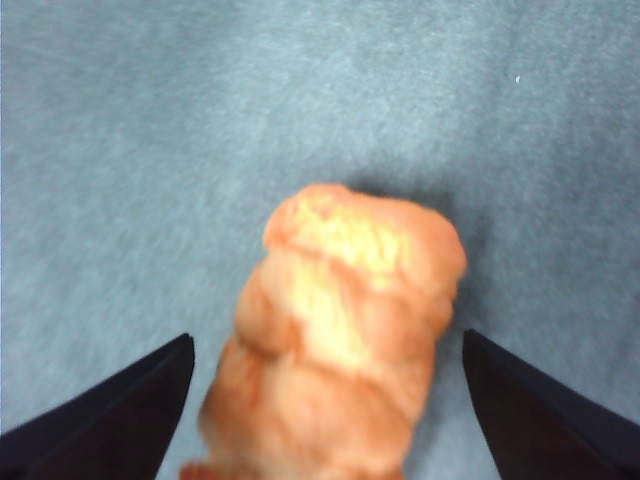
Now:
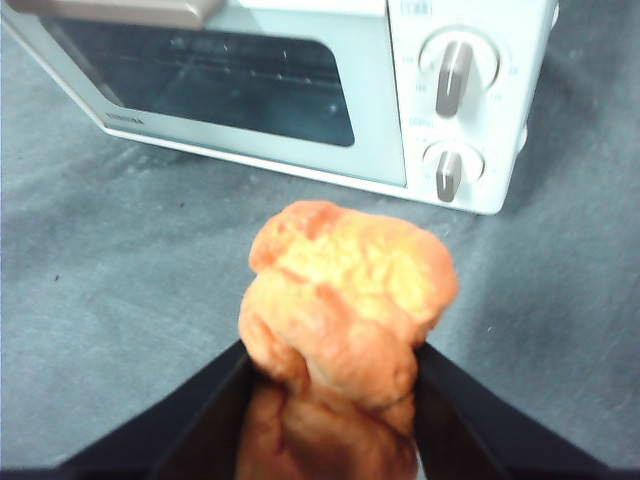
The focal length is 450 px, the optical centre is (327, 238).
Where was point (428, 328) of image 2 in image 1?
moved
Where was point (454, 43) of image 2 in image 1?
out of view
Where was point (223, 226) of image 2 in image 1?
out of view
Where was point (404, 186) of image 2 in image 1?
out of view
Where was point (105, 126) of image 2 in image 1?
out of view
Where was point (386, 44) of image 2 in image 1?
out of view
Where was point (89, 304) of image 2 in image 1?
out of view
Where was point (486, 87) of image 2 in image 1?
out of view
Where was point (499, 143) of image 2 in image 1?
out of view
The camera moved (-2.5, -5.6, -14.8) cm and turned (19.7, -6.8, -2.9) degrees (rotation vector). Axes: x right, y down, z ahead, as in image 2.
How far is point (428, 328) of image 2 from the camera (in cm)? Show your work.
Match in image 1: it moved, so can't triangulate
Estimated depth ≈ 11.0 cm
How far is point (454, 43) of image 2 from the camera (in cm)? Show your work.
Match in image 1: out of view, so can't triangulate
Estimated depth ≈ 19.8 cm
